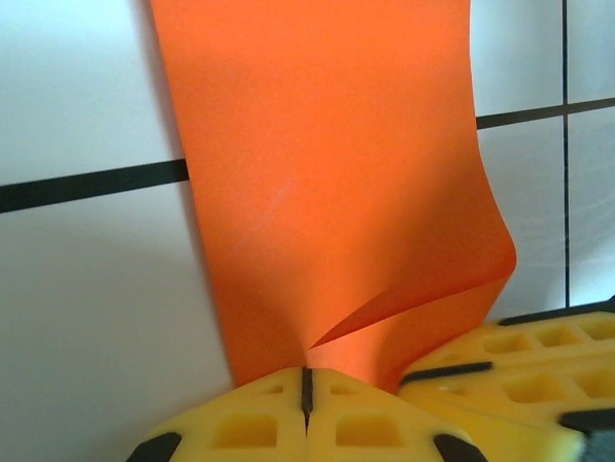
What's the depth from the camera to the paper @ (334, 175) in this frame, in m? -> I'd estimate 0.096 metres.
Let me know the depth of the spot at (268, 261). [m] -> I'd estimate 0.087 metres.
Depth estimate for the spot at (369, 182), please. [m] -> About 0.103 metres.
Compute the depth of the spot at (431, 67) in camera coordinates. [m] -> That's 0.113 metres.
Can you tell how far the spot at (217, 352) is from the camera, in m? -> Roughly 0.082 metres from the viewpoint.
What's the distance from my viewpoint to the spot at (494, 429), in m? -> 0.080 metres or so.
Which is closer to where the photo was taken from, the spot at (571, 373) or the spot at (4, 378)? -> I'd say the spot at (4, 378).
